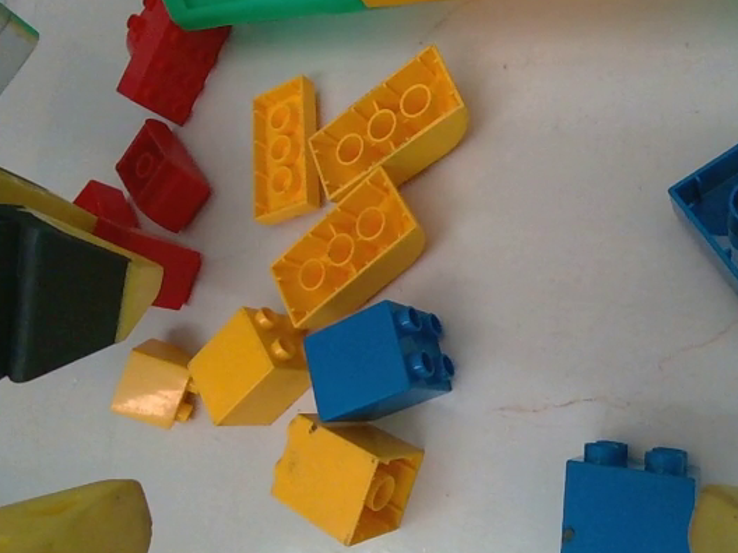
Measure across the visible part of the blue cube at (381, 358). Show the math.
Physical size: about 4.9 cm
Opposite edges: (311, 384), (439, 338)
Size in pixels = sqrt((439 - 311)^2 + (384 - 338)^2) = 136 px
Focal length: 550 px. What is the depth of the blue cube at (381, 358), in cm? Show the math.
Distance = focal length * physical size / size in pixels = 550 * 4.9 / 136 = 19.8 cm
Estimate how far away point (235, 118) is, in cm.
28.8
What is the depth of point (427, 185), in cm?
22.2
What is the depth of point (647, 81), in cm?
18.4
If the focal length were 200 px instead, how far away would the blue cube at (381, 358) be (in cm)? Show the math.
Distance = focal length * physical size / size in pixels = 200 * 4.9 / 136 = 7.2 cm
